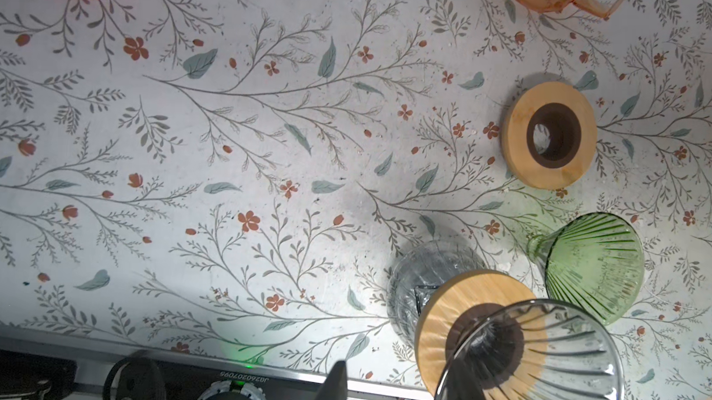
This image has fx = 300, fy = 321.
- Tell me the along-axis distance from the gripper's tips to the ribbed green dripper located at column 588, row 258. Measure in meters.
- 0.182 meters
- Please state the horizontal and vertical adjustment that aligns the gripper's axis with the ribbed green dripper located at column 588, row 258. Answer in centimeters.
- right by 19.6 centimeters, then down by 8.8 centimeters
